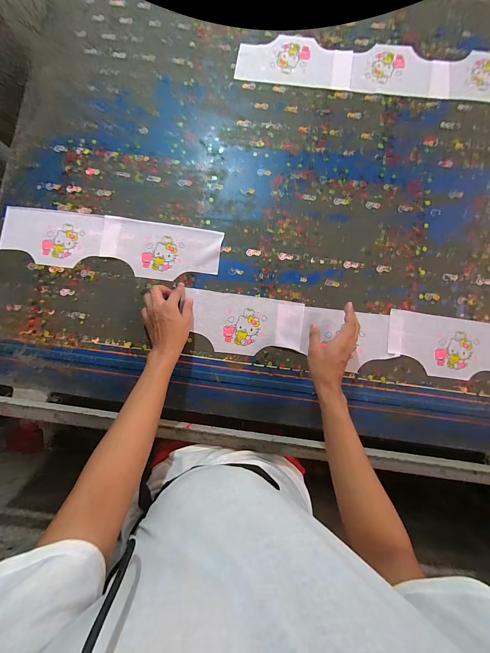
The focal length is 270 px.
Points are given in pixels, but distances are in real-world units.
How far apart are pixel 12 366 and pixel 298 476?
2.268ft

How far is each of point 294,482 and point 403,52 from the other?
1092 millimetres

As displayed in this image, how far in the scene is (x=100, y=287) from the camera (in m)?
0.634

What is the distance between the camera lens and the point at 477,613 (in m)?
0.265

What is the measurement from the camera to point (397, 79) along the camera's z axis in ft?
2.284

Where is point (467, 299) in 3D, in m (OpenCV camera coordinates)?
(0.519, -0.064, 0.629)

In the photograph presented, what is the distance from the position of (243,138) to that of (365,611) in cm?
84.5

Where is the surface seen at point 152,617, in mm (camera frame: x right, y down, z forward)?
(-68, 214, 199)

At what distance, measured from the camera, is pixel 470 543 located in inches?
45.44

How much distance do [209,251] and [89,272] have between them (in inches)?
11.33

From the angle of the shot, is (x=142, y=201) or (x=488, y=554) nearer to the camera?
(x=142, y=201)

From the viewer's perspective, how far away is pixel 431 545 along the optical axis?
1.237 m

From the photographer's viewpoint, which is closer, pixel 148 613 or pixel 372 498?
pixel 148 613

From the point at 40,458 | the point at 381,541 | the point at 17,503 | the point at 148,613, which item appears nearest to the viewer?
the point at 148,613

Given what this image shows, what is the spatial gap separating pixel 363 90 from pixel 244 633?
101.1 cm

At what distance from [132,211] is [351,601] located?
0.759 metres

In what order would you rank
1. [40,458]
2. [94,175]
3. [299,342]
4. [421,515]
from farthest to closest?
[40,458]
[421,515]
[94,175]
[299,342]

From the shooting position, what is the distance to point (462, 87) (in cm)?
69.4

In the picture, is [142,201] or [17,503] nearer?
[142,201]

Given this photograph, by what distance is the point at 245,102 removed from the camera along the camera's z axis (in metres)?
0.691

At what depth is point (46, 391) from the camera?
24.32 inches

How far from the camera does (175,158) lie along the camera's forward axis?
0.672 metres

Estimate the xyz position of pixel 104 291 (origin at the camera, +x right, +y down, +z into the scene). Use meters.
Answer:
(-0.328, -0.081, 0.631)
